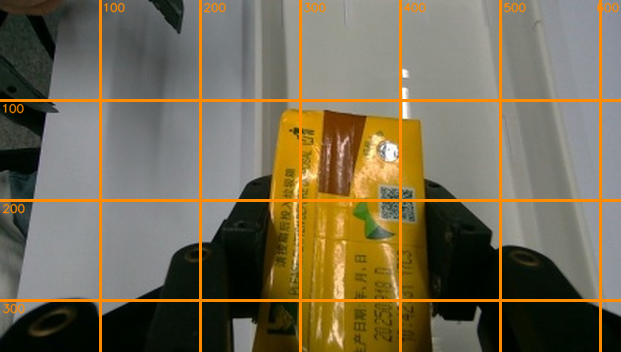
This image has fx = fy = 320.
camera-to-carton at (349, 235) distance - 3.1 inches
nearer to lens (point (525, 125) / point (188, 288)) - point (188, 288)
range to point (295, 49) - 10.6 inches
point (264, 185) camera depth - 3.7 inches
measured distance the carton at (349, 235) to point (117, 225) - 8.4 inches
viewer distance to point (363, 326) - 2.8 inches
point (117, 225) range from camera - 9.1 inches
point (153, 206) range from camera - 9.2 inches
